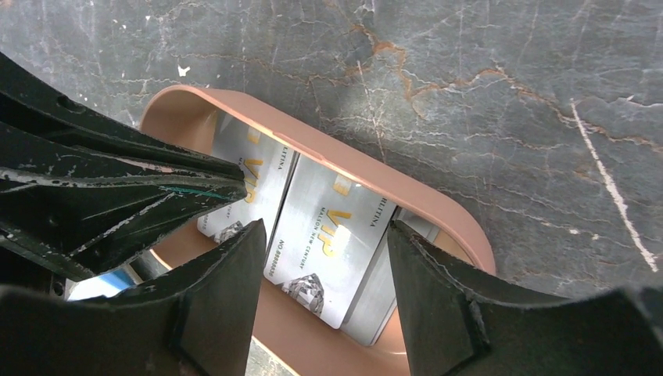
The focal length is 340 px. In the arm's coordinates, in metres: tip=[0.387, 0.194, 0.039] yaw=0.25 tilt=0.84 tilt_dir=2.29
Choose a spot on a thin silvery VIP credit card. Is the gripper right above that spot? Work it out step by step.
Thin silvery VIP credit card: pixel (335, 217)
Spot straight below the gripper: (343, 217)
Gap right in the image: about -0.004 m
Gap up in the image: about 0.000 m
Image right, in the arm's axes = (cos(yaw), sin(yaw)) = (cos(0.25), sin(0.25)) = (0.969, 0.247)
Image up, in the arm's axes = (-sin(yaw), cos(yaw)) = (-0.247, 0.969)
Move = gap right * image right + gap up * image up = -0.004 * (0.969, 0.247) + 0.000 * (-0.247, 0.969) = (-0.004, -0.001) m
Goal = tip + move = (0.387, 0.194) + (-0.004, -0.001) = (0.383, 0.193) m
Distance to move = sqrt((-0.004)^2 + (-0.001)^2) = 0.004 m
Lined up (within 0.02 m)? 0.004 < 0.02, so yes
